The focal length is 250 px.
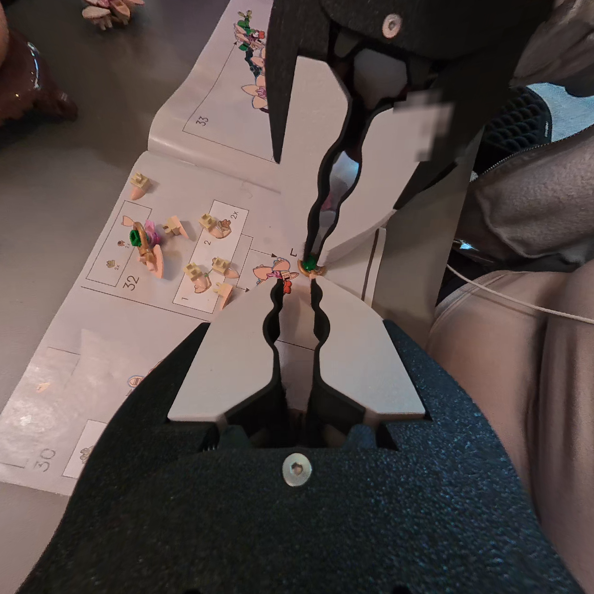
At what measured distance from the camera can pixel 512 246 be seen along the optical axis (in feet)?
0.918

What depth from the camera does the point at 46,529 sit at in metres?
0.116

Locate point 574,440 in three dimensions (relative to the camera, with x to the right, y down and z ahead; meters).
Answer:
(0.154, 0.080, 0.138)

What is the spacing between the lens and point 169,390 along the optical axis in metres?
0.070

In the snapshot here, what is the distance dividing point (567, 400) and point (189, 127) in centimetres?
30.1

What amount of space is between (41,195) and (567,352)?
345 mm

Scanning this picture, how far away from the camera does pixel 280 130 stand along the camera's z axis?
115 millimetres

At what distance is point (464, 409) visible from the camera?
2.53 inches

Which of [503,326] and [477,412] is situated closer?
[477,412]

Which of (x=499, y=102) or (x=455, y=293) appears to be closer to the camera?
(x=499, y=102)

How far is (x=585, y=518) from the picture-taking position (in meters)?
0.124

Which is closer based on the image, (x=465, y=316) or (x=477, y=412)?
(x=477, y=412)

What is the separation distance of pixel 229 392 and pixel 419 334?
0.141 metres

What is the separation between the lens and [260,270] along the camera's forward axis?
0.162 meters

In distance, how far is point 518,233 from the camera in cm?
26.7

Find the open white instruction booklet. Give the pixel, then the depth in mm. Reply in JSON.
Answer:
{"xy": [199, 180], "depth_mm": 171}

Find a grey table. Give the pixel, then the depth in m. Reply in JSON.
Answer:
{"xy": [80, 135], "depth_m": 0.168}

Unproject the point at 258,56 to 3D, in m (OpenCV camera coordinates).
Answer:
(-0.032, -0.201, 0.208)

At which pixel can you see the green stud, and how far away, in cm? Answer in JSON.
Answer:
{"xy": [309, 262], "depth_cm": 16.2}

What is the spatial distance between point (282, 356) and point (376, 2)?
6.09 inches
